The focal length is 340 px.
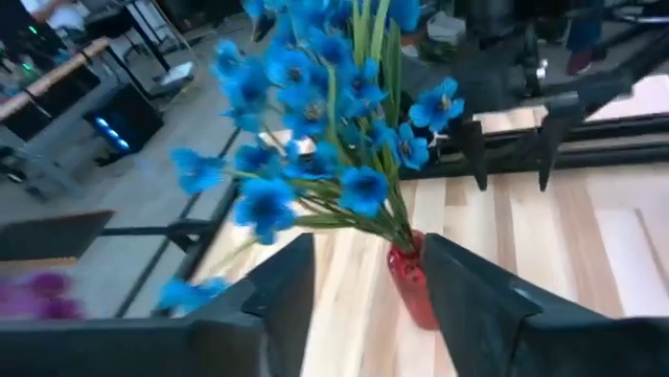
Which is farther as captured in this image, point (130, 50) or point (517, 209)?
point (130, 50)

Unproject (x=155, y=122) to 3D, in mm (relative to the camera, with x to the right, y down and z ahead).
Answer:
(-1769, -676, 3258)

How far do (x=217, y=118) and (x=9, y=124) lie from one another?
1.480 meters

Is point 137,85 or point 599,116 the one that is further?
point 137,85

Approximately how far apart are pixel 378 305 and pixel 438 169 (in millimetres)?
227

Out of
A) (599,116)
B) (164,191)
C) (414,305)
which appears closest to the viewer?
(414,305)

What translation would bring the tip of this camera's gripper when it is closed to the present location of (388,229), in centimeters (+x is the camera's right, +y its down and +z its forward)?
(2.9, 1.1, 15.6)

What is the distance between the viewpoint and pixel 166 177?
8.502 feet

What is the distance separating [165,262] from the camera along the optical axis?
75.29 inches

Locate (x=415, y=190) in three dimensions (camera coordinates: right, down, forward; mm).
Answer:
(120, -3, 525)

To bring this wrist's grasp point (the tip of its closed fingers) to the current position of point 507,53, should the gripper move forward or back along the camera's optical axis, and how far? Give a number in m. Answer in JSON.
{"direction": "forward", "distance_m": 0.146}

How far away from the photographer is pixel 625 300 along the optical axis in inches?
13.06

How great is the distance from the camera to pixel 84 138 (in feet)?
9.729

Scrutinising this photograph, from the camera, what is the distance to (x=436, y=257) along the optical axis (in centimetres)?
9.2

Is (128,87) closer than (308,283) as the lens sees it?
No

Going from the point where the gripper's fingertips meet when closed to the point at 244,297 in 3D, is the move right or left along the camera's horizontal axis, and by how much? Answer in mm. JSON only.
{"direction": "left", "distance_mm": 28}

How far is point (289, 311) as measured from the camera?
71mm

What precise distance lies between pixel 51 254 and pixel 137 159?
39.39 inches

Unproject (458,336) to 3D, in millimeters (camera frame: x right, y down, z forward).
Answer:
(29, 35, 81)

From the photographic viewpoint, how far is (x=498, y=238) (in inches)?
16.63

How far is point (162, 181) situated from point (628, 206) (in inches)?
108.70

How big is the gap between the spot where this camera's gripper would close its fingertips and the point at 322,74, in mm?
99

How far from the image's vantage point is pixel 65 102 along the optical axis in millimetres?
2874

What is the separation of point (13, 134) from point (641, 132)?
345.9 cm

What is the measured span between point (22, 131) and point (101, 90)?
734 millimetres

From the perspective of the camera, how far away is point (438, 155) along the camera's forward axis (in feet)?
1.728

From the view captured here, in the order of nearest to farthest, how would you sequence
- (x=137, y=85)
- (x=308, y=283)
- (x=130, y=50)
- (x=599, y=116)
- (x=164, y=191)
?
(x=308, y=283), (x=599, y=116), (x=164, y=191), (x=137, y=85), (x=130, y=50)
